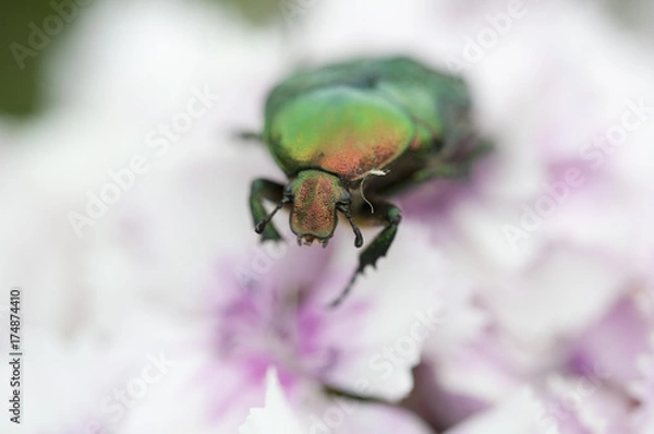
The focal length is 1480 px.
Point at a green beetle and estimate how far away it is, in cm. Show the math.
Position in the image: (361, 147)
Edges: (252, 213), (465, 86)
Apparent size = sqrt((465 - 252)**2 + (213 - 86)**2) = 248 px
Actual size ~ 1.2 cm
Distance = focal length * actual size / apparent size = 1480 * 1.2 / 248 = 7.2 cm
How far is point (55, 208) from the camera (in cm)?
8.7
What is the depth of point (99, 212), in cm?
8.4
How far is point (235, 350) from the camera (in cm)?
8.1
